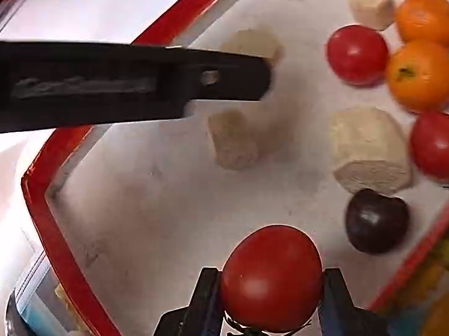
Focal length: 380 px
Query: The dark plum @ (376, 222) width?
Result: 2.8 cm
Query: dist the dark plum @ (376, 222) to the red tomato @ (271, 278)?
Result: 6.5 cm
